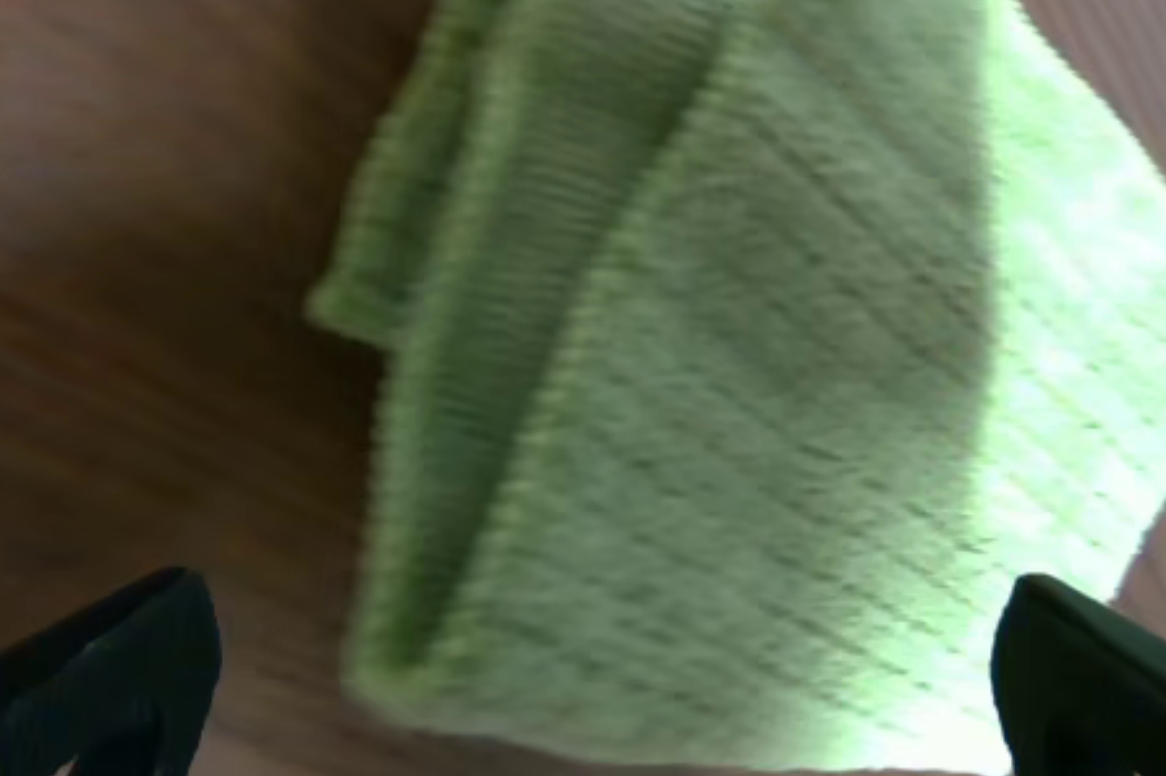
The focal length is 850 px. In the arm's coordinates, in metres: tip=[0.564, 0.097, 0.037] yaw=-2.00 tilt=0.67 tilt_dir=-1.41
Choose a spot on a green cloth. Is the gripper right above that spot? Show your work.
Green cloth: pixel (780, 275)
Spot straight below the gripper: (565, 600)
Error right in the picture ~ 0.031 m
Error up in the picture ~ 0.037 m
Picture right, in the arm's axes = (cos(yaw), sin(yaw)) = (cos(-2.00), sin(-2.00)) = (-0.416, -0.909)
Picture up, in the arm's axes = (-sin(yaw), cos(yaw)) = (0.909, -0.416)
Move = error right * picture right + error up * picture up = 0.031 * (-0.416, -0.909) + 0.037 * (0.909, -0.416) = (0.021, -0.044) m
New position = tip + move = (0.564, 0.097) + (0.021, -0.044) = (0.585, 0.053) m
Distance to move = sqrt(0.021**2 + (-0.044)**2) = 0.049 m
Lined up (within 0.02 m)? 0.049 >= 0.02, so no
